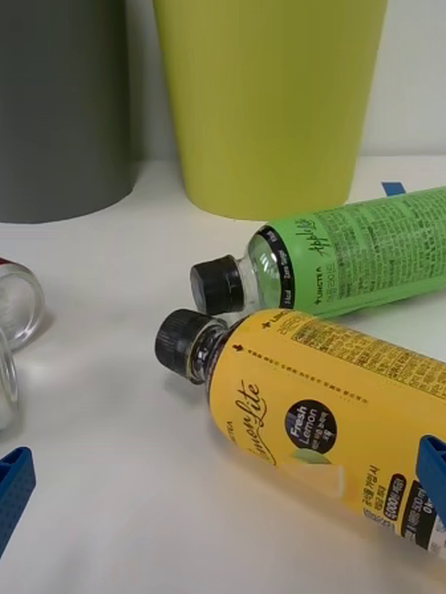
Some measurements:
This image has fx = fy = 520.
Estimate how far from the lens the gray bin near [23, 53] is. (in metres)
Its depth is about 0.383 m.
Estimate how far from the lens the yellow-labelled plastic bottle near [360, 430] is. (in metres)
Its depth is about 0.172 m.
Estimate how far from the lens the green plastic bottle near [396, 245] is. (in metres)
Its depth is about 0.288 m.
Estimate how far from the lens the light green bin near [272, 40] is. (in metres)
Its depth is about 0.359 m.
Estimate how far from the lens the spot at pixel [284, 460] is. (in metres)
Its depth is about 0.193 m.
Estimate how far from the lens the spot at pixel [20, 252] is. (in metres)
Its depth is about 0.411 m.
